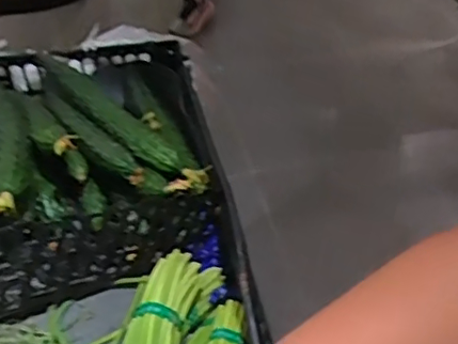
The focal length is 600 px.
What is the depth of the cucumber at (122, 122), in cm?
73.0
